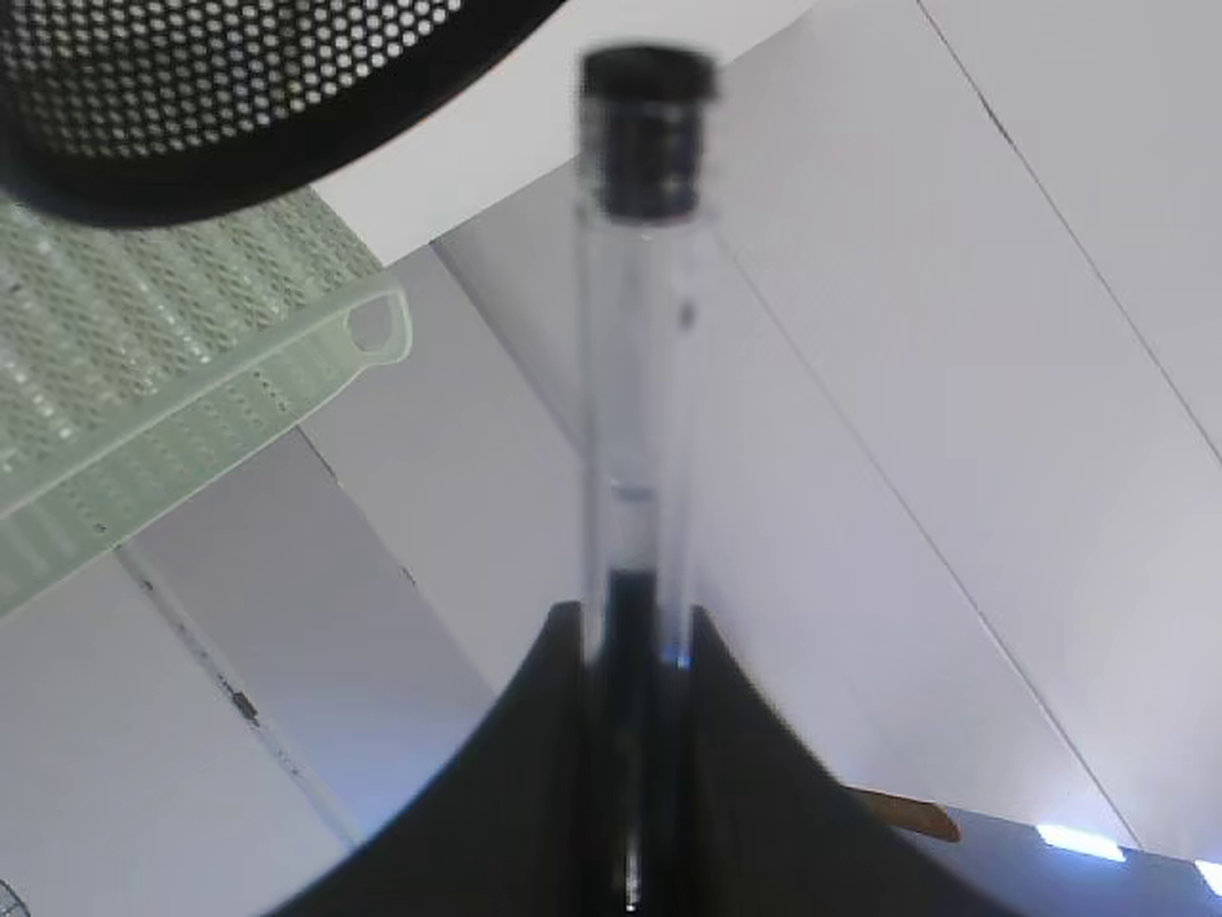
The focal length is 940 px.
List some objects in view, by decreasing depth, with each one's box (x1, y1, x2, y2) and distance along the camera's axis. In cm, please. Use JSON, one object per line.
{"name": "light green plastic basket", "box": [0, 191, 411, 615], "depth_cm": 22.1}
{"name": "black mesh basket", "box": [0, 0, 563, 225], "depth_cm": 9.8}

